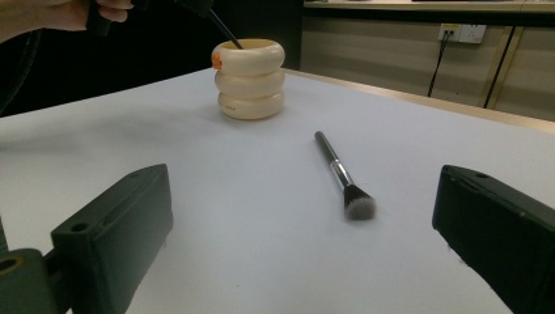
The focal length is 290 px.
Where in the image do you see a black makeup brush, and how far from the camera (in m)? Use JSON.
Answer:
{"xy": [337, 172], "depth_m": 0.281}

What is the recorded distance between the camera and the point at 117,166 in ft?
1.051

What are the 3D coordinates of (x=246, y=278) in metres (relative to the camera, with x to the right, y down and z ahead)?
(-0.021, 0.083, 0.193)

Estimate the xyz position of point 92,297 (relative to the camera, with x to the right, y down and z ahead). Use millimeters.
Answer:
(-38, 29, 58)

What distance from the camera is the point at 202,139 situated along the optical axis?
14.63 inches

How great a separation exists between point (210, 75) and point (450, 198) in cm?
62.1

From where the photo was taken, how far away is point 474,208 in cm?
7.6

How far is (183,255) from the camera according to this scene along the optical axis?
21.1 centimetres

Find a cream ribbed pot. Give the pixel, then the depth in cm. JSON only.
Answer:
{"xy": [250, 81], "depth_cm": 38.1}

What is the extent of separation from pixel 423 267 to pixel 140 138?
354 millimetres

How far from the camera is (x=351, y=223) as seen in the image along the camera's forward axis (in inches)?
9.16

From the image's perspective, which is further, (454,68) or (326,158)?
(454,68)

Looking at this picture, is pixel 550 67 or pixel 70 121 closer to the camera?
pixel 70 121

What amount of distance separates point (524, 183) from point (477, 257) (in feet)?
0.850

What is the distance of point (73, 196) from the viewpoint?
0.903 feet

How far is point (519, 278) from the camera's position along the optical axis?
65 mm

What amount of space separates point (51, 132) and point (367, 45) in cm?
148.1

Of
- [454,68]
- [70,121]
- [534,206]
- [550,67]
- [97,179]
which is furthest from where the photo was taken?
[454,68]

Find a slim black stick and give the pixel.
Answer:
(225, 32)

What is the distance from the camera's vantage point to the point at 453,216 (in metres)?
0.084
